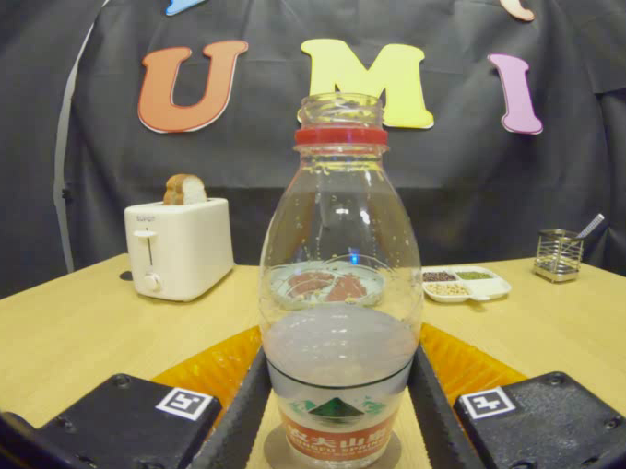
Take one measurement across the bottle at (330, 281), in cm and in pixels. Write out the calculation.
True size ≈ 5.5 cm
Edge pixels: (260, 281), (419, 281)
Size in pixels = 419 - 260 = 159 px
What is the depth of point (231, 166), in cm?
63.9
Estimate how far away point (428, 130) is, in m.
0.683
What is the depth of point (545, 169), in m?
0.719
